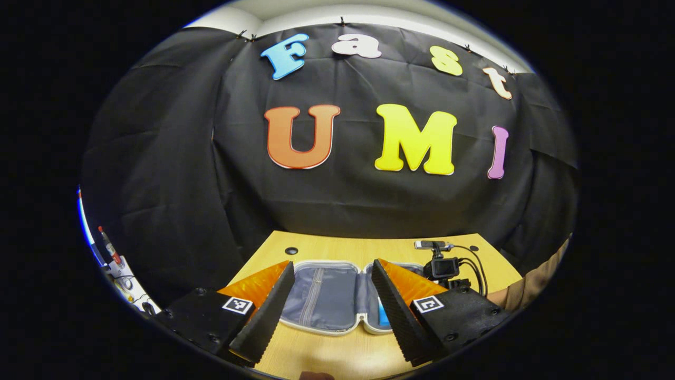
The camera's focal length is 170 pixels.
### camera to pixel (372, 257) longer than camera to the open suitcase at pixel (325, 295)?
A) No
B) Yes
B) Yes

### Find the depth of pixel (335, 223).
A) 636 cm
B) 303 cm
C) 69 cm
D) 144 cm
C) 69 cm

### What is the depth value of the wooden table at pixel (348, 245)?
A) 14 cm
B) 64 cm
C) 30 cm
B) 64 cm

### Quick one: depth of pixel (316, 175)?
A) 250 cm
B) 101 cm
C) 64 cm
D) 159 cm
C) 64 cm

